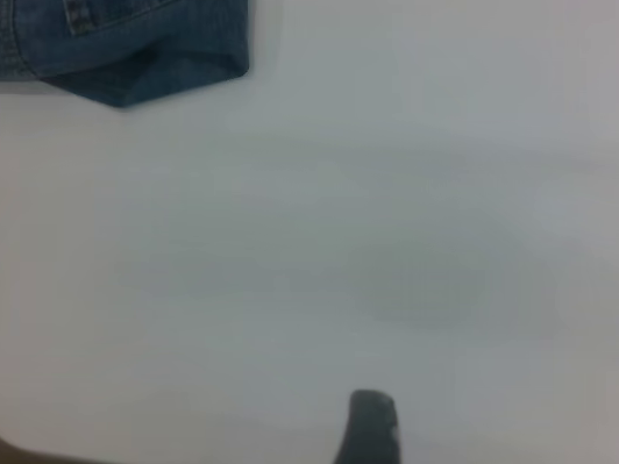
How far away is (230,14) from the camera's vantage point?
0.490m

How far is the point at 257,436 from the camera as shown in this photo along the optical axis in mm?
402

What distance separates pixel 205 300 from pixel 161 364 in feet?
0.152

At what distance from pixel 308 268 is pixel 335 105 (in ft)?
0.396

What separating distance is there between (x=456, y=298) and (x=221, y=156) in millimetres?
181

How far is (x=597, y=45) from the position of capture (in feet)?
1.614

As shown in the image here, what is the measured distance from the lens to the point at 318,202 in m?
0.459

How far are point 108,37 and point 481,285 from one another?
28.9 centimetres

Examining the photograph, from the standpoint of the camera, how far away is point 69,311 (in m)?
0.442

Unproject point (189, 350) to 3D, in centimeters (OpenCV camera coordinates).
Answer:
(-7.2, 7.2, 42.5)

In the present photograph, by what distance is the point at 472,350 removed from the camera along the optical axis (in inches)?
16.23

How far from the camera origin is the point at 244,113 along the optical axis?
1.609ft

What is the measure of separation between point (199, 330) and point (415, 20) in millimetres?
268

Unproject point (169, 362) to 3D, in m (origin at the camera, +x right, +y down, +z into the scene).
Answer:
(-0.084, 0.078, 0.423)

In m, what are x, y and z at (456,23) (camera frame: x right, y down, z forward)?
(0.104, -0.148, 0.508)

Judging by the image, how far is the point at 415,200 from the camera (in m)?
0.454

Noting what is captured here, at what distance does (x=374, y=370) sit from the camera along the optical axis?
412mm
